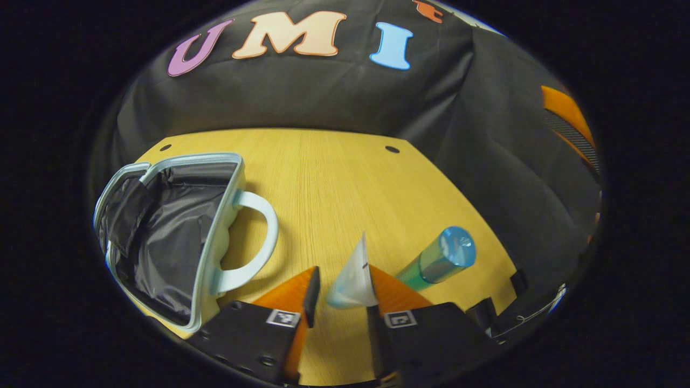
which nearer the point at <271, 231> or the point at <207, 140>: the point at <271, 231>
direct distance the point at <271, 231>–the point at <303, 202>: 12.6 centimetres
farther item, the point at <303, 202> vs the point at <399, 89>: the point at <399, 89>
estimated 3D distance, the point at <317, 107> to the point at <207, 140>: 40.4 centimetres
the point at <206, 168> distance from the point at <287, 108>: 39.5 centimetres
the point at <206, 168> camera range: 23.0 centimetres
